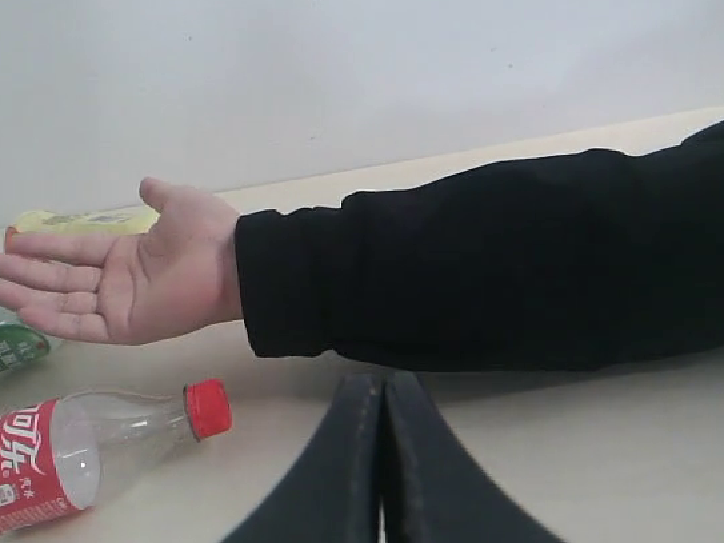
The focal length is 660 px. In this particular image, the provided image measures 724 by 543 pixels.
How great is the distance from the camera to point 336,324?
34.5cm

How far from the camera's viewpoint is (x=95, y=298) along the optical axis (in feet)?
1.307

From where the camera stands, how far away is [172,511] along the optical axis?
0.350m

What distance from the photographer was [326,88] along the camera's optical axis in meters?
0.630

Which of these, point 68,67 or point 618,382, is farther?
point 68,67

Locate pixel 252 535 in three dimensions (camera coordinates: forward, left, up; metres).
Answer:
(0.071, 0.011, -0.028)

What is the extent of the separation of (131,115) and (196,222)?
0.303m

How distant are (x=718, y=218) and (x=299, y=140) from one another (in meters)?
0.433

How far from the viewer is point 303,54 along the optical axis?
610 millimetres

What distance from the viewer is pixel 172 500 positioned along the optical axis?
356mm

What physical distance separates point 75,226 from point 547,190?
0.398 metres

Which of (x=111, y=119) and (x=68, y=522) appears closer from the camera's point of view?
(x=68, y=522)

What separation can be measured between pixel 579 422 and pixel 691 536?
78 millimetres

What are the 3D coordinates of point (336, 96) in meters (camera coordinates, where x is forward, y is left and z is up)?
(0.635, 0.025, 0.171)

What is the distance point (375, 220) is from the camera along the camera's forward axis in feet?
1.123

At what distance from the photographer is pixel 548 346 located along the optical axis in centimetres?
33.0

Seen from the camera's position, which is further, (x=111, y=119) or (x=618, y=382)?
(x=111, y=119)

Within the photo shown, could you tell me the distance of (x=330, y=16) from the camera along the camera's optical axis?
0.594 m

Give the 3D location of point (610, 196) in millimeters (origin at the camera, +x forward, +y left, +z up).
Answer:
(313, -119, 36)

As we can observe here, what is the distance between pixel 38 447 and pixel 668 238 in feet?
1.053

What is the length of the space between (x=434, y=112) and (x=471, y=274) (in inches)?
14.47
